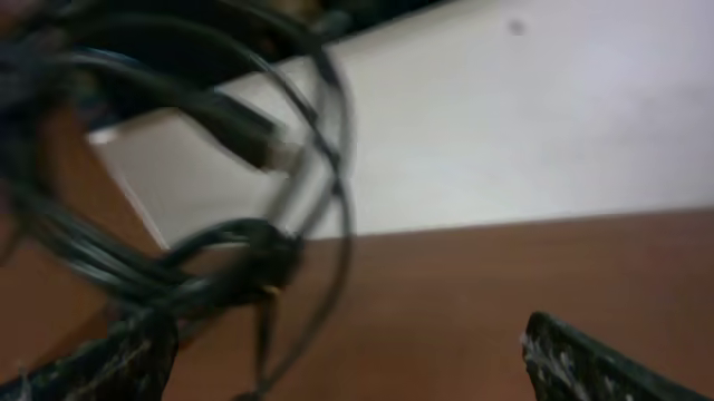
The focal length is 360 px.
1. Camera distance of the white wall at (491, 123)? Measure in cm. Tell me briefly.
In this image, the depth of the white wall at (491, 123) is roughly 59.6cm.
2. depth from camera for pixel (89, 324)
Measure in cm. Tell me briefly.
The z-distance from the camera to pixel (89, 324) is 86.1cm.
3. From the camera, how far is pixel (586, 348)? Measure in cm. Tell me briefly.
The depth of pixel (586, 348) is 7.2cm.
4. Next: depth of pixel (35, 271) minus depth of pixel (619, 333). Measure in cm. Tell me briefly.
Along the optical axis, pixel (35, 271) is offset behind pixel (619, 333) by 39.5cm.
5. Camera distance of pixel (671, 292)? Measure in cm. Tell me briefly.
The distance from the camera to pixel (671, 292) is 44.5cm.
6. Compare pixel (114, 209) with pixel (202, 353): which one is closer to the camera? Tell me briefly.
Of pixel (202, 353) and pixel (114, 209), the one nearer the lens is pixel (202, 353).
